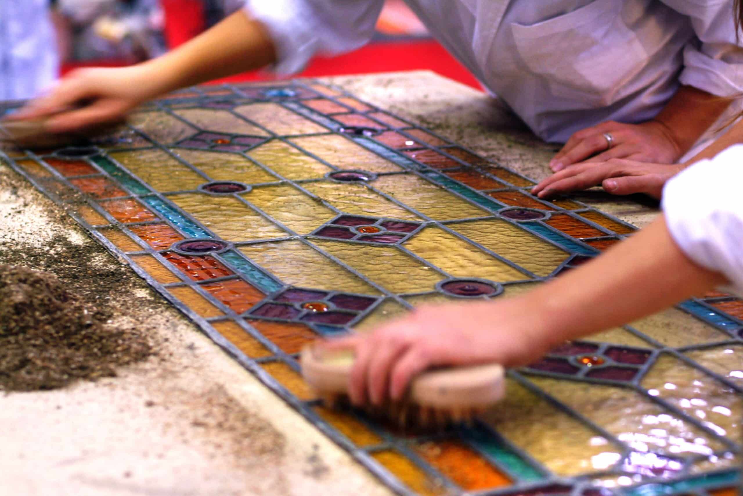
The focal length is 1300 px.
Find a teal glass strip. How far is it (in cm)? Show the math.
Position in the image: (499, 453)
Edge pixels: (461, 427), (540, 479)
Span in the image = sqrt((540 - 461)^2 + (479 - 427)^2) = 95 px
Real span: about 7.6 cm
Depth = focal length * real span / span in the image = 1300 * 7.6 / 95 = 104.0 cm
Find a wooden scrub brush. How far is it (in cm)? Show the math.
Position in the image: (420, 394)
Edge pixels: (303, 375), (498, 400)
Span in the image = sqrt((498 - 303)^2 + (400 - 375)^2) = 197 px
Real span: about 15.4 cm
Depth = focal length * real span / span in the image = 1300 * 15.4 / 197 = 101.6 cm
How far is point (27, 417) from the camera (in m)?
1.066
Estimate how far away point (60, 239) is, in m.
1.435
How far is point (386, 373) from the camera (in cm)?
101.5
